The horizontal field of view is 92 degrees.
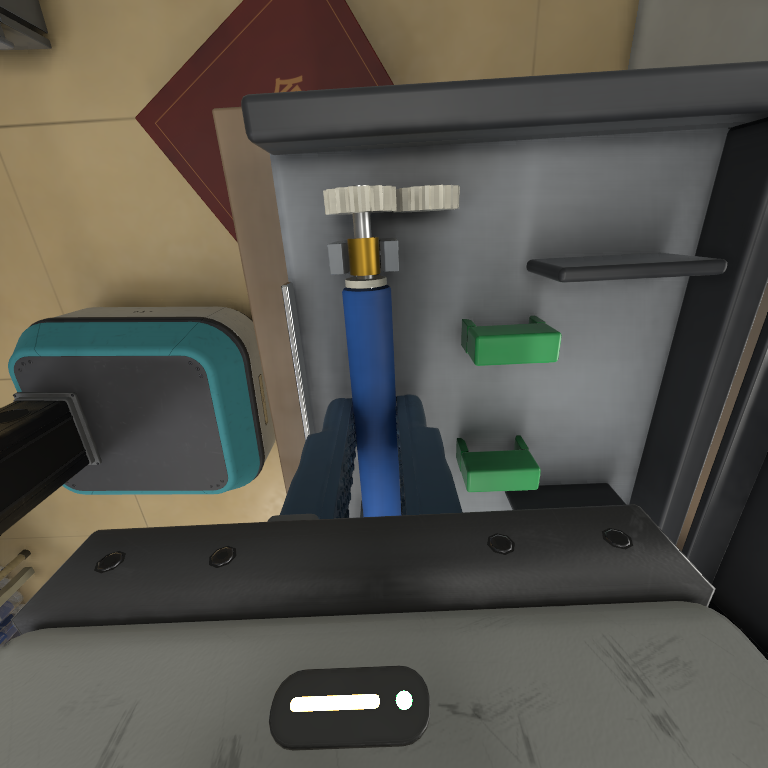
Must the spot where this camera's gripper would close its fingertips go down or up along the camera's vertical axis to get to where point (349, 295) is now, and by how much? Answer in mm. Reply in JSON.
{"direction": "up", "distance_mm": 45}

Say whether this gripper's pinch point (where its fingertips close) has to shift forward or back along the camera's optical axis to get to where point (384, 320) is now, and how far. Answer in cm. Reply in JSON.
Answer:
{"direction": "back", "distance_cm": 2.9}

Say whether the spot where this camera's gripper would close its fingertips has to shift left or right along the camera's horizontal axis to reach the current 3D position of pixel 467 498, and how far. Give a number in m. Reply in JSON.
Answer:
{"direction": "right", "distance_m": 0.049}

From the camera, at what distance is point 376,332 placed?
0.134 meters

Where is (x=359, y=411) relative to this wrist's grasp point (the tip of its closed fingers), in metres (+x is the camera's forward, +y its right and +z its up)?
(-0.015, -0.006, 0.003)

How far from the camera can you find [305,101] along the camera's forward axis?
0.369 ft

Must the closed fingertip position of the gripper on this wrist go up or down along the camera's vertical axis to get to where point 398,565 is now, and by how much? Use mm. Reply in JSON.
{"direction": "down", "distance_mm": 17}

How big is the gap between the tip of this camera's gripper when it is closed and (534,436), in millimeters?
83

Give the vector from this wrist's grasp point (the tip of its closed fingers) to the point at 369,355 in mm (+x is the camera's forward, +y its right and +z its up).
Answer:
(-26, -2, 25)

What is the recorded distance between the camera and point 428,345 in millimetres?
168

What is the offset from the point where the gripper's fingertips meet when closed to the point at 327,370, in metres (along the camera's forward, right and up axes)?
(0.010, -0.023, 0.021)

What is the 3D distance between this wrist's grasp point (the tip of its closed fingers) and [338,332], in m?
0.041

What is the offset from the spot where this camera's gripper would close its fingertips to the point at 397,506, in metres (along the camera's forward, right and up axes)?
(0.006, 0.010, -0.042)

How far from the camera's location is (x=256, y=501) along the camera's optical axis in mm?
1247

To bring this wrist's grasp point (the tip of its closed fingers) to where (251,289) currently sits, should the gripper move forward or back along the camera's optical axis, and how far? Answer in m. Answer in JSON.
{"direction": "forward", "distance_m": 0.040}

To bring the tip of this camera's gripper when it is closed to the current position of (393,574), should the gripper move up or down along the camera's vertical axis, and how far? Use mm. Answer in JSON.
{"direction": "down", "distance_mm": 18}

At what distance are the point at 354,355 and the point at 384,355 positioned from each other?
1.1 cm

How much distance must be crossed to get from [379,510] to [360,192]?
12.6 centimetres

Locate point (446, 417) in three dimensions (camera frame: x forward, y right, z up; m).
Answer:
(0.182, 0.031, -0.016)
